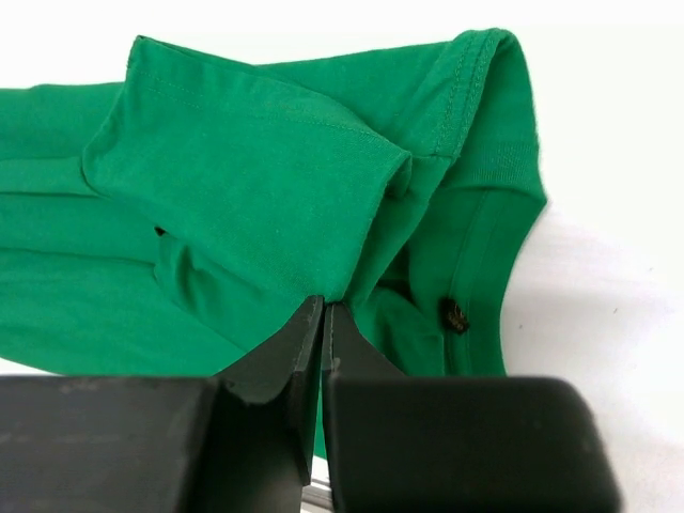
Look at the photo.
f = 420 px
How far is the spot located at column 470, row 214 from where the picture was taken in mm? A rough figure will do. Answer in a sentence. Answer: I'd estimate 187 mm.
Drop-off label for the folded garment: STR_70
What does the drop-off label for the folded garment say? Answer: The drop-off label says STR_70.
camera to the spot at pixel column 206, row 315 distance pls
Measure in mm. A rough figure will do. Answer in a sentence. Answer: The camera is 257 mm from the spot at pixel column 206, row 315.
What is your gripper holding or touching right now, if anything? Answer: The tips of my gripper are at the edge of a piece of green fabric and seem to be pinching it.
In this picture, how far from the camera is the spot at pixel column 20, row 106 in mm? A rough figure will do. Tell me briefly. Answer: Depth: 266 mm.
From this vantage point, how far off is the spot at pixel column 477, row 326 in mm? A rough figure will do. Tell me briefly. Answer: Roughly 204 mm from the viewpoint.
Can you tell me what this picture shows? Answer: It shows a folded, rumpled green piece of clothing on a white surface, with the dark jaws of my gripper reaching in from the bottom.
